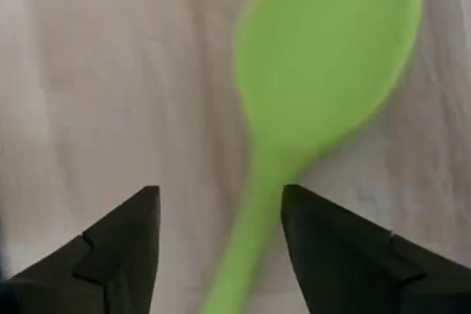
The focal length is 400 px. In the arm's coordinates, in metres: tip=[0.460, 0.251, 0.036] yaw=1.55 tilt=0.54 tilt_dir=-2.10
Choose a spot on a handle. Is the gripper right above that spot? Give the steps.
Handle: at (262, 188)
Going straight down, the gripper lands at: (252, 180)
Gap right in the image ≈ 0.003 m
Gap up in the image ≈ -0.002 m
Image right, in the arm's axes = (cos(yaw), sin(yaw)) = (cos(1.55), sin(1.55)) = (0.021, 1.000)
Image up, in the arm's axes = (-sin(yaw), cos(yaw)) = (-1.000, 0.021)
Move = gap right × image right + gap up × image up = 0.003 × (0.021, 1.000) + (-0.002) × (-1.000, 0.021) = (0.002, 0.003) m
New position = tip + move = (0.460, 0.251) + (0.002, 0.003) = (0.462, 0.254) m
Distance to move = √(0.002² + 0.003²) = 0.004 m
Lined up (within 0.02 m)? 0.004 < 0.02, so yes
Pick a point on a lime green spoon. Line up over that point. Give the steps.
Lime green spoon: at (330, 20)
Going straight down, the gripper lands at: (252, 180)
Gap right in the image ≈ 0.024 m
Gap up in the image ≈ 0.051 m
Image right, in the arm's axes = (cos(yaw), sin(yaw)) = (cos(1.55), sin(1.55)) = (0.021, 1.000)
Image up, in the arm's axes = (-sin(yaw), cos(yaw)) = (-1.000, 0.021)
Move = gap right × image right + gap up × image up = 0.024 × (0.021, 1.000) + 0.051 × (-1.000, 0.021) = (-0.050, 0.025) m
New position = tip + move = (0.460, 0.251) + (-0.050, 0.025) = (0.410, 0.276) m
Distance to move = √((-0.050)² + 0.025²) = 0.056 m
Lined up to begin with (within 0.02 m)? 0.056 ≥ 0.02, so no
